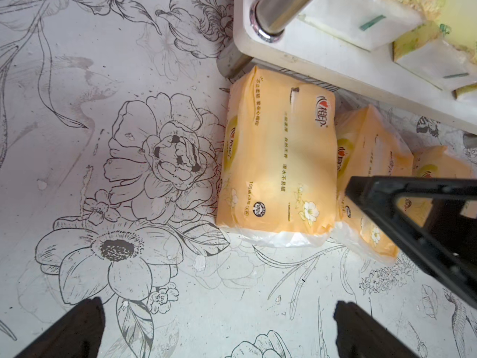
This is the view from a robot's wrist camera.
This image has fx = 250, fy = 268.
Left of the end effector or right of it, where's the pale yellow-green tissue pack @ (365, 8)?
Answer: Hmm, right.
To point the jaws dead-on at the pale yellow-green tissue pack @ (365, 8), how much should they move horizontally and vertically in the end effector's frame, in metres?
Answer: It's 0.104 m right and 0.107 m up in the gripper's frame.
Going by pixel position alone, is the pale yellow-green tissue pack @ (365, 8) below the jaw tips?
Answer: No.
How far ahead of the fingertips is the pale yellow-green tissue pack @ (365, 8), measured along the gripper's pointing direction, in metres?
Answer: 0.146 m ahead.
